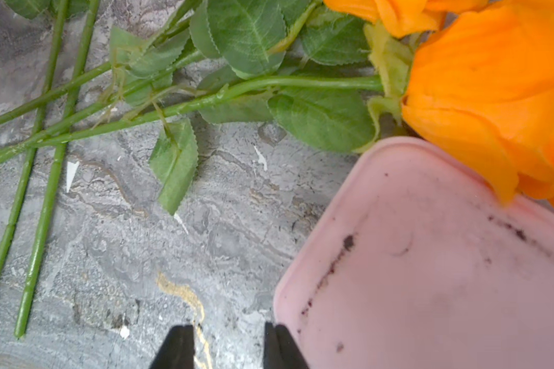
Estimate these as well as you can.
is the pink case at (488,333) down or up from the orange rose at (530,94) in the frame
Down.
Answer right or left: which side of the gripper is the pink case at (488,333) on in the image?
Right.
Relative to the orange rose, is the gripper positioned on the left or the right in this image?
Left.
